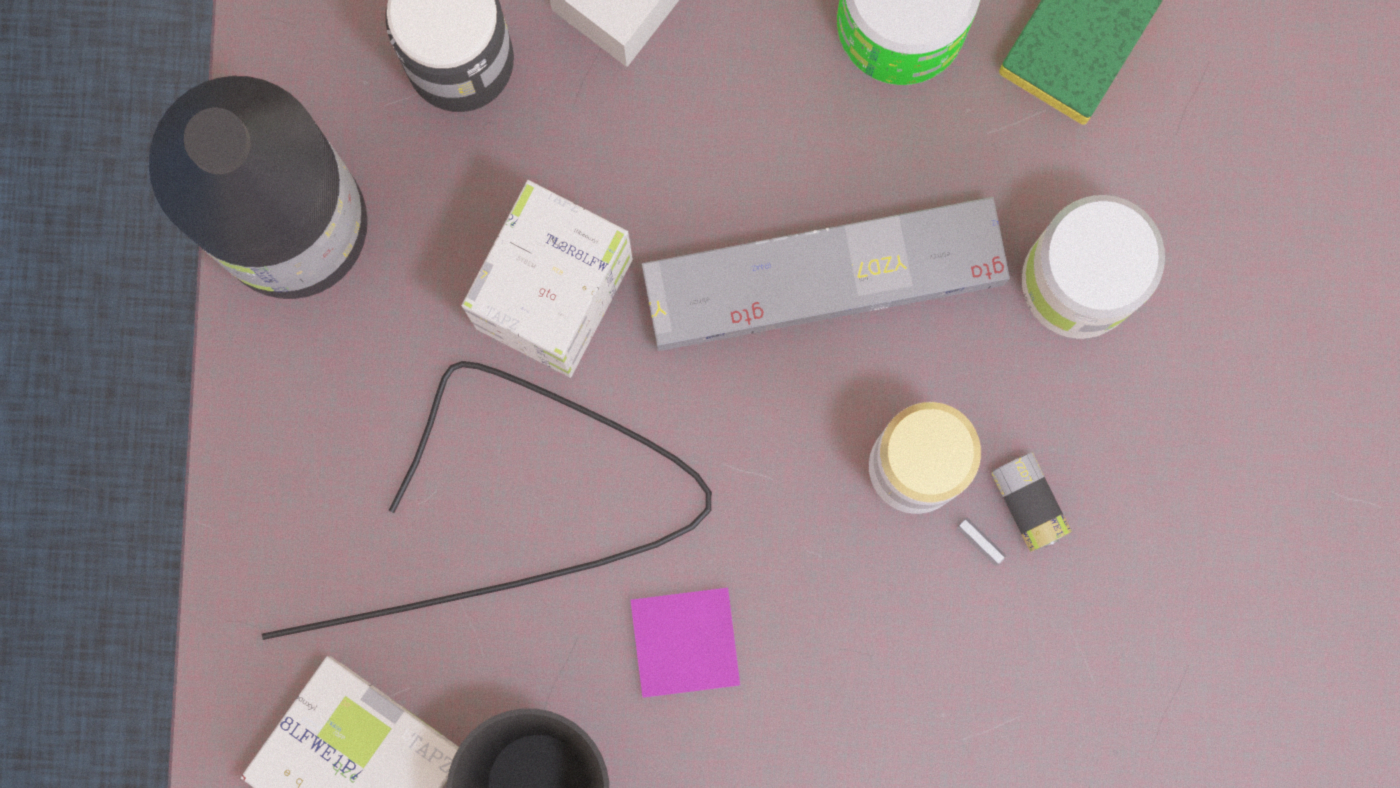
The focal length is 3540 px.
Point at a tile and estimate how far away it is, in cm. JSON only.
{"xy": [685, 642], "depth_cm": 198.2}
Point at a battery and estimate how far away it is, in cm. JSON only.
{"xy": [1031, 502], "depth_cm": 196.7}
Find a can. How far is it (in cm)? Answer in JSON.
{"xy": [924, 457], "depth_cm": 186.1}
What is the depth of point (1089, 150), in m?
2.009
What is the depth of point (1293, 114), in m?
2.010
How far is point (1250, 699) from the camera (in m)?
1.984
